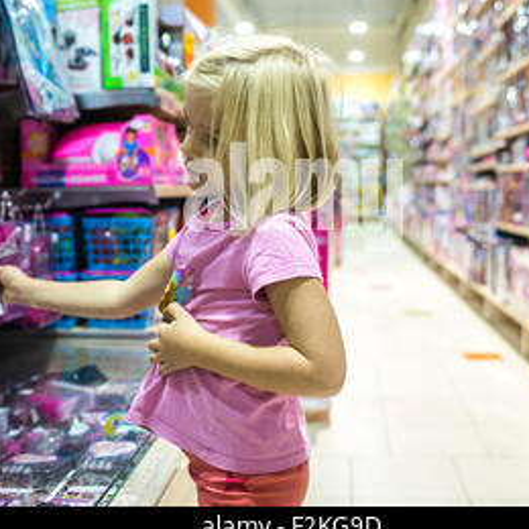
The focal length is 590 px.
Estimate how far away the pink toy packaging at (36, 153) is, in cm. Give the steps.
Opposite edges: (35, 119), (35, 185)
Actual span ≈ 18.3 cm
Apparent span = 185 − 119 = 66 px
Depth = focal length × actual span ÷ apparent span = 590 × 18.3 ÷ 66 = 163.6 cm
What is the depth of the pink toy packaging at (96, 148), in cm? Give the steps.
Opposite edges: (37, 167), (155, 164)
Actual span ≈ 32.2 cm
Apparent span = √((155 − 37)² + (167 − 164)²) = 118 px
Depth = focal length × actual span ÷ apparent span = 590 × 32.2 ÷ 118 = 161.0 cm
